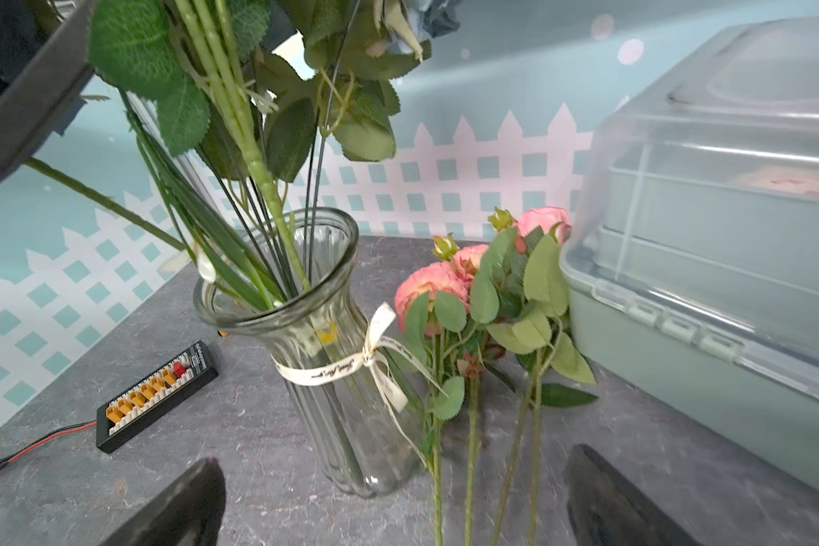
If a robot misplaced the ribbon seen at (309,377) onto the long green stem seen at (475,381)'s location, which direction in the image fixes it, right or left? Left.
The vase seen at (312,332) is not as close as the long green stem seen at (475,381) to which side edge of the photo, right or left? Right.
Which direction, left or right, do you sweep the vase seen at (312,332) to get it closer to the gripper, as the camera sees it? Right.
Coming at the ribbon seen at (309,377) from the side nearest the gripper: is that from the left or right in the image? Right.
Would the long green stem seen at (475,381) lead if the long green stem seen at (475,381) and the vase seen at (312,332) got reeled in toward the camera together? No.
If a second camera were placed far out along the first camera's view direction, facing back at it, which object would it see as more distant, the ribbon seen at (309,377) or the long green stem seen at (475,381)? The ribbon.
